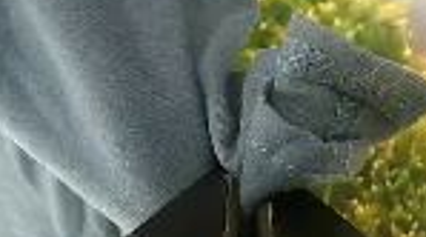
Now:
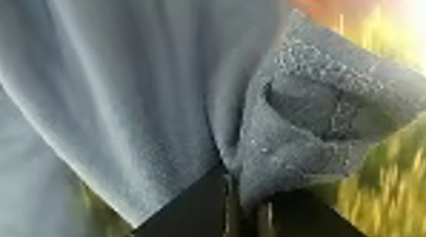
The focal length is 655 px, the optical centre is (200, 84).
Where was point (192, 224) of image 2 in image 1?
on the gripper
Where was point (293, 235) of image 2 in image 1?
on the gripper
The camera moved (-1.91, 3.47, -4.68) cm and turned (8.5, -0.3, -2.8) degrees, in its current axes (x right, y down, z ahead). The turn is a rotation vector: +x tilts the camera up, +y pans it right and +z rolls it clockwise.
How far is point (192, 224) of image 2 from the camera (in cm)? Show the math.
Match in image 1: it moves with the camera, so can't triangulate
Depth by eye ≈ 12.5 cm
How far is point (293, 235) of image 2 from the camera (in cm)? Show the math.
Match in image 1: it moves with the camera, so can't triangulate
Depth by eye ≈ 12.2 cm
